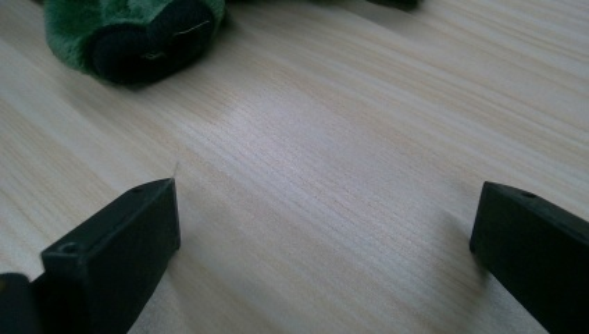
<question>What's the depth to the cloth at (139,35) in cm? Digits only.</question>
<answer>10.6</answer>
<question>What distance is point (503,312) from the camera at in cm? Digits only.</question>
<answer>8.7</answer>
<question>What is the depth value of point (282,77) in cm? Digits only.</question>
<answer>12.8</answer>
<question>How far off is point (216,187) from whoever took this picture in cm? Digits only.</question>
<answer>10.6</answer>
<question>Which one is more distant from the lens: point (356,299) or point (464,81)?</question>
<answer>point (464,81)</answer>
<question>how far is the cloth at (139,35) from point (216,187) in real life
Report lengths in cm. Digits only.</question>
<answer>6.0</answer>
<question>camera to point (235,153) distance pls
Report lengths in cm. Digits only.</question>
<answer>11.2</answer>
